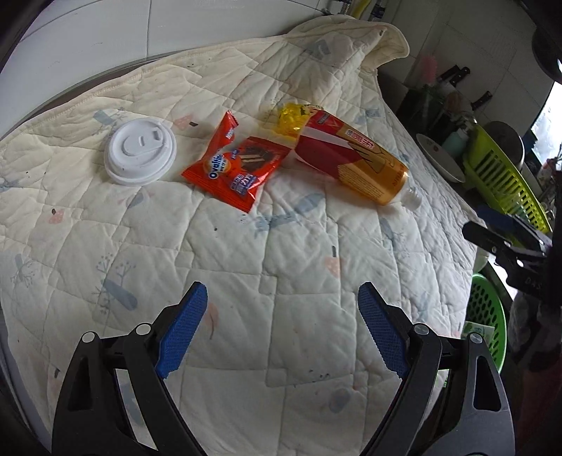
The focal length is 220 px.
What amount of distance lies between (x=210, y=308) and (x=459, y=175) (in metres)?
0.650

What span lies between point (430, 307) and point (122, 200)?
0.371 metres

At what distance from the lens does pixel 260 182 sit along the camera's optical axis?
9.15 inches

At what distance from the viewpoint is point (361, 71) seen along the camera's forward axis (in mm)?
355

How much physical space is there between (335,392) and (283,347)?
0.204 ft

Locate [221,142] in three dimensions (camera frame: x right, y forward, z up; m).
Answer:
(-0.070, 0.226, 0.095)

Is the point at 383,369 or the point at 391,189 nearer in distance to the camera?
the point at 383,369

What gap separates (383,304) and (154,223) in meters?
0.198

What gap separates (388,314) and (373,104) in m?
0.468

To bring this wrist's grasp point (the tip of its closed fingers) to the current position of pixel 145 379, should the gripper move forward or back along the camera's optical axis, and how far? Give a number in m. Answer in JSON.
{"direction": "back", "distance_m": 0.086}

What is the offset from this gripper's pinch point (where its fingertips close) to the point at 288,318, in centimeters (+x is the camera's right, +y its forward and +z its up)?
(0.5, 3.6, -4.1)

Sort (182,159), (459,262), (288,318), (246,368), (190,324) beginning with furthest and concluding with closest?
(459,262)
(182,159)
(288,318)
(246,368)
(190,324)

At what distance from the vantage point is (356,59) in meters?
0.280

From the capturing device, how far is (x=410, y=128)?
58.8 centimetres

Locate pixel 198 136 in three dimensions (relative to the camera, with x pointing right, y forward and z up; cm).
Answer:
(-11.4, 25.8, 12.2)

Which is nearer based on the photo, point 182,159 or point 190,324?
point 190,324

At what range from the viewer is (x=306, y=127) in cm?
23.3

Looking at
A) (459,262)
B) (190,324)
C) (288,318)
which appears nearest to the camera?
(190,324)

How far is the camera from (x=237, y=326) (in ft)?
0.503

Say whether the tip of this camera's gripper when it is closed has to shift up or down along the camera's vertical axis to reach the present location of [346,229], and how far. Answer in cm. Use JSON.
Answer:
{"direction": "up", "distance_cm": 3.1}

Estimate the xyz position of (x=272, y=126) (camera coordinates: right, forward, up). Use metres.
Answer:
(-0.017, 0.311, 0.155)

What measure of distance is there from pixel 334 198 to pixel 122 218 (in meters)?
0.241

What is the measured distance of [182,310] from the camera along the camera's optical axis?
8.5cm

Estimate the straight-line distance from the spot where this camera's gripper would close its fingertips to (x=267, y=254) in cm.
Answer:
6.7

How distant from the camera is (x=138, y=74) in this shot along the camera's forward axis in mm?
158

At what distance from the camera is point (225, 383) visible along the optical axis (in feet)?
0.410
